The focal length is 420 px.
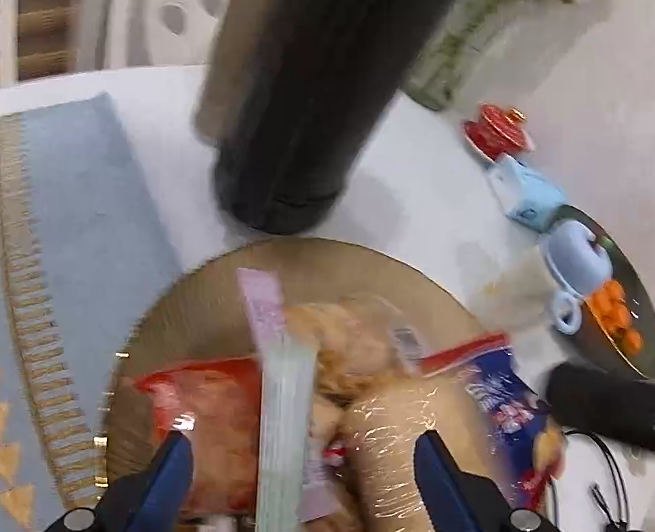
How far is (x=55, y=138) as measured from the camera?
12.51 inches

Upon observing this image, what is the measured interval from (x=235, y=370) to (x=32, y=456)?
0.450ft

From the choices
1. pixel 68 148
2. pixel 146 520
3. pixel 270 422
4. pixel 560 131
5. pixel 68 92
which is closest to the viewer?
pixel 146 520

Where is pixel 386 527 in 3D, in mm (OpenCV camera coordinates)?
(29, 120, 165)

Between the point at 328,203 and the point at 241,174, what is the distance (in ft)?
0.29

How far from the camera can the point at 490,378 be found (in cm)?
22.9

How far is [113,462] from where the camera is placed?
0.14 metres

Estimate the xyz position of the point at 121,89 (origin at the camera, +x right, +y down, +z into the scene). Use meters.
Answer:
(-0.221, -0.205, 0.394)

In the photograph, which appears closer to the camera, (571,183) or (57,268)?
(57,268)

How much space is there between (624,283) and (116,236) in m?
0.65

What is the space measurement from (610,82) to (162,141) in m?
0.63

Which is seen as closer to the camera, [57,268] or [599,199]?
[57,268]

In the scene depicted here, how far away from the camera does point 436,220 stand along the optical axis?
0.47 metres

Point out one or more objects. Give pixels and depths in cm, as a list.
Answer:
- tall black cylinder (323, 55): 20.5 cm
- red packet (207, 420): 15.7 cm
- cling-wrapped toast (397, 467): 17.6 cm
- pale green stick packet (281, 480): 16.5 cm
- brown ribbed plate (193, 298): 20.3 cm

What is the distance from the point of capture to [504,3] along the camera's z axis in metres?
0.53

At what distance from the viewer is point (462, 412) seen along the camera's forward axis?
19.4cm

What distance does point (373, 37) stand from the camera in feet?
0.69

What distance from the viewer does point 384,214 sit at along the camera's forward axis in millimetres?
436
